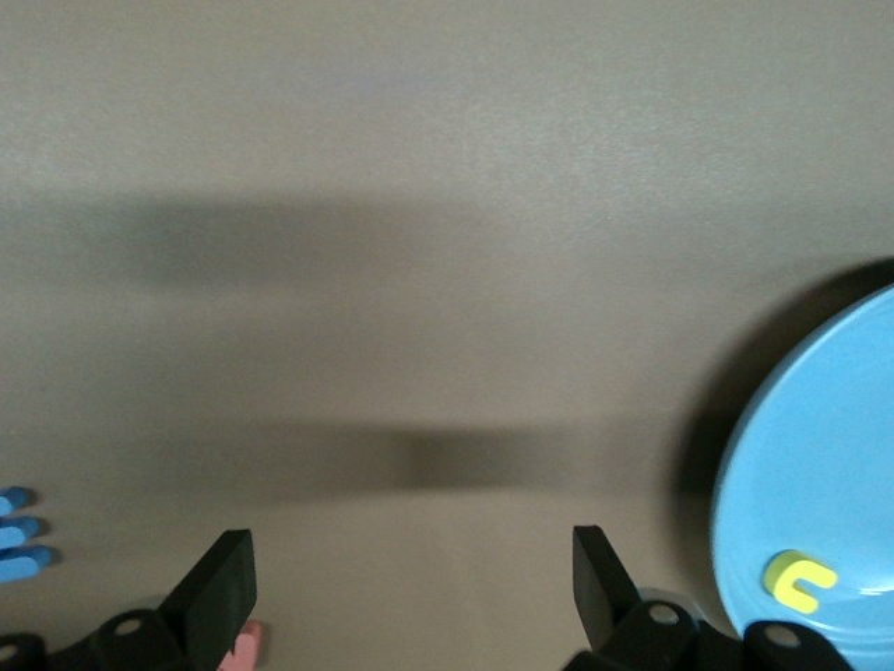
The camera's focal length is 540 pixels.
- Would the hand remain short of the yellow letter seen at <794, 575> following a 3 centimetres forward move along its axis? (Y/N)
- Y
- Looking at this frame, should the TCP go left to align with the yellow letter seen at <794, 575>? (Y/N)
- N
